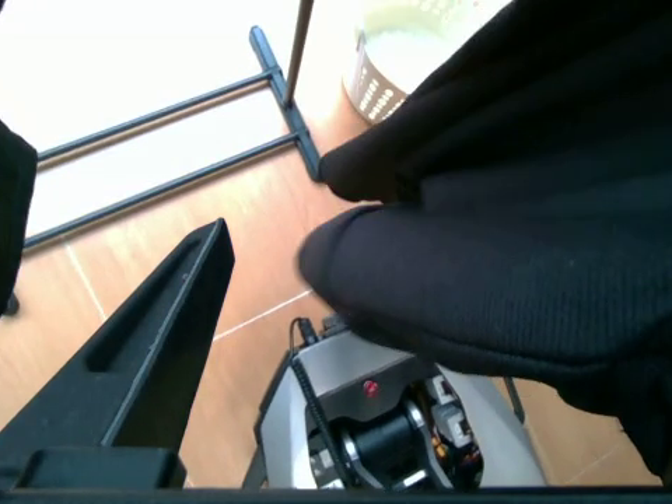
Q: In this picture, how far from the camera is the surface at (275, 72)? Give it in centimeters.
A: 111.6 cm
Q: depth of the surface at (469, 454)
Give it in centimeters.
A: 101.2 cm
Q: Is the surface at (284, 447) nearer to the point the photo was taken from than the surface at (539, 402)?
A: yes
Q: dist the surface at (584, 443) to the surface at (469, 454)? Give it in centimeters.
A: 48.2 cm
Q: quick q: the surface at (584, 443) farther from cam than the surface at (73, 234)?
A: yes
